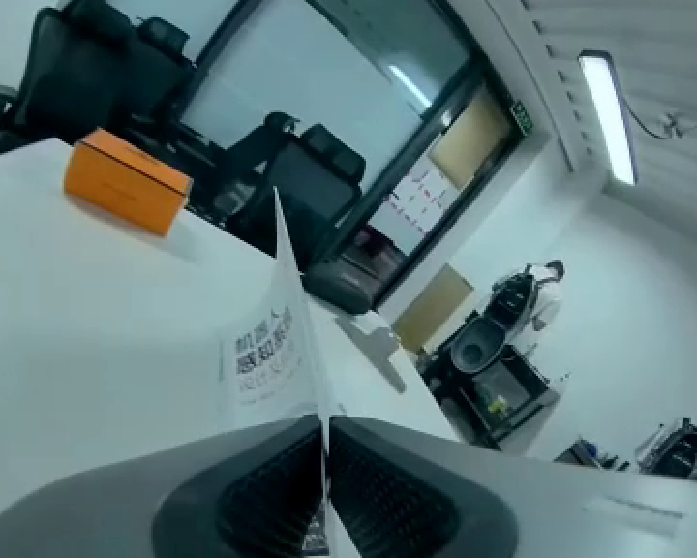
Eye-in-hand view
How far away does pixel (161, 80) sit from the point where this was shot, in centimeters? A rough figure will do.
Depth: 130 cm.
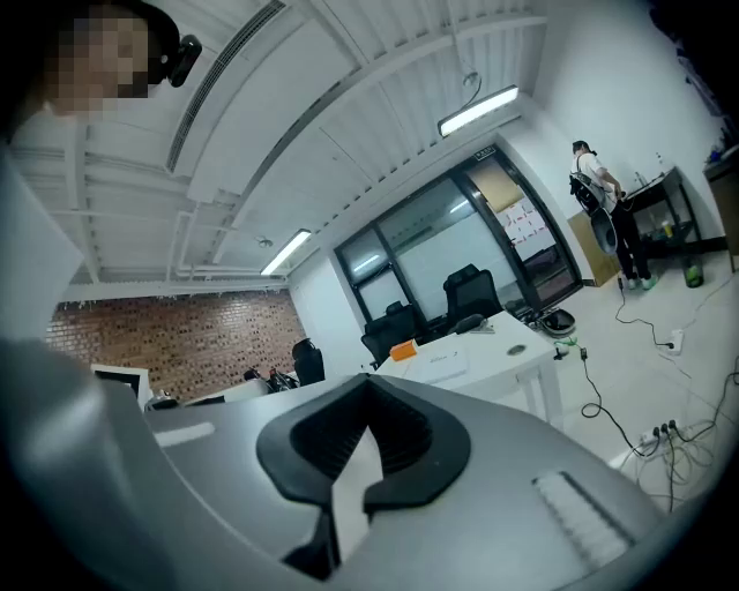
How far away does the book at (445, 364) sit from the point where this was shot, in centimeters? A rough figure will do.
Depth: 62 cm.
